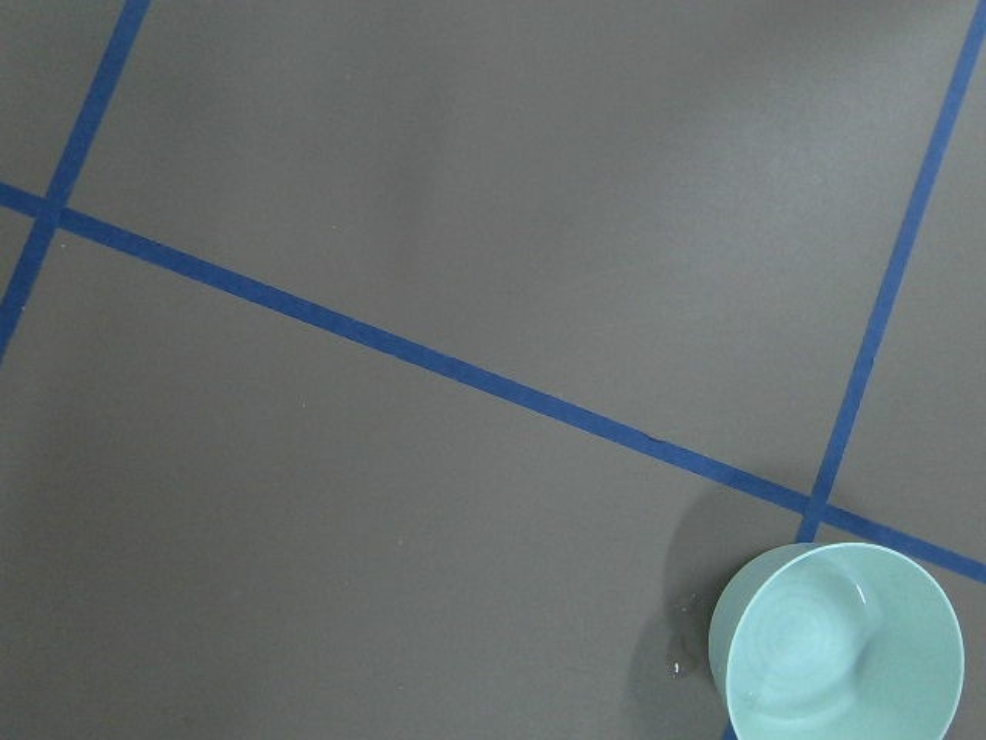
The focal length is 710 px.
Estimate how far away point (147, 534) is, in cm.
33.3
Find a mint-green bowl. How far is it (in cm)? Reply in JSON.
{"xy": [837, 639], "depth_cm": 36.7}
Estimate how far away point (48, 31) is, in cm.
32.5
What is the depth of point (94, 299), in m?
0.329
